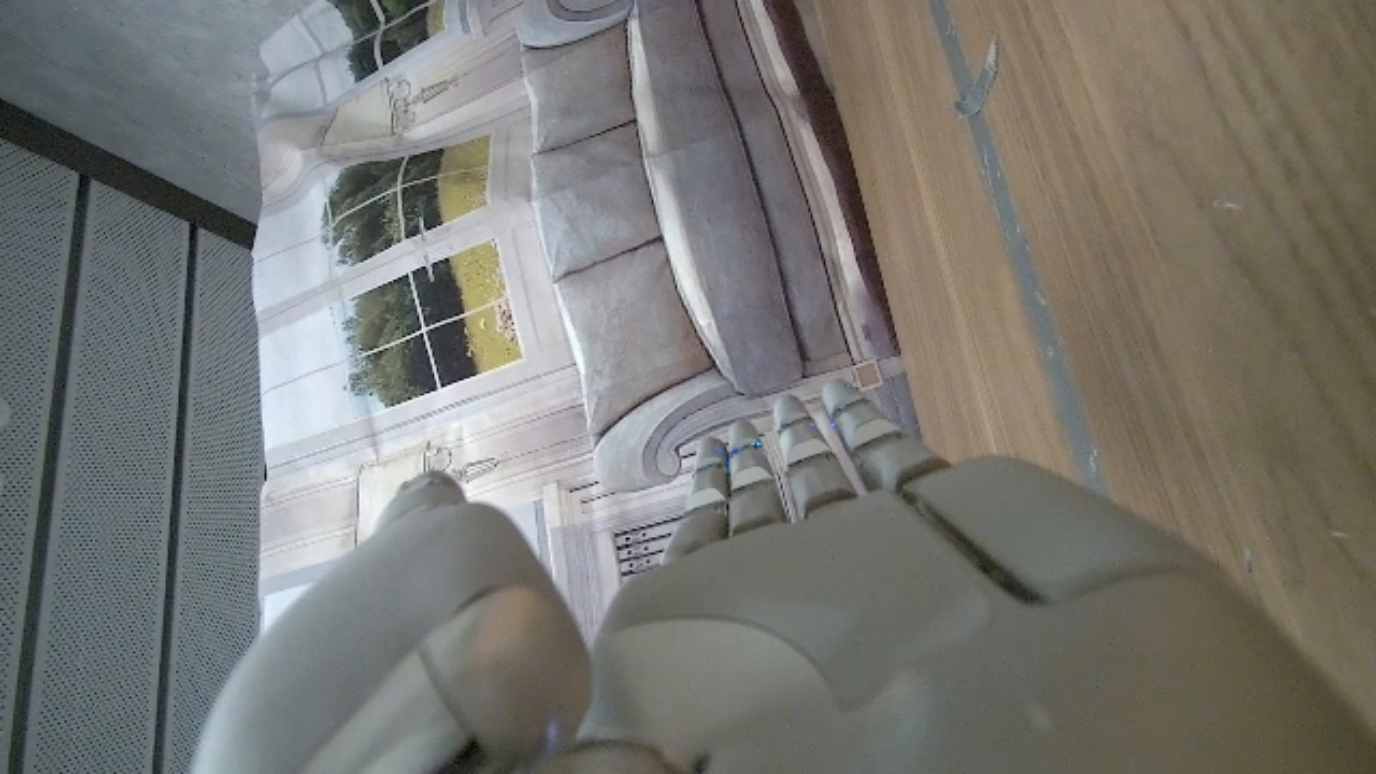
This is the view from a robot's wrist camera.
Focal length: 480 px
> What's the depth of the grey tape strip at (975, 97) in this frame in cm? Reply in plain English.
The grey tape strip at (975, 97) sits about 25.4 cm away.
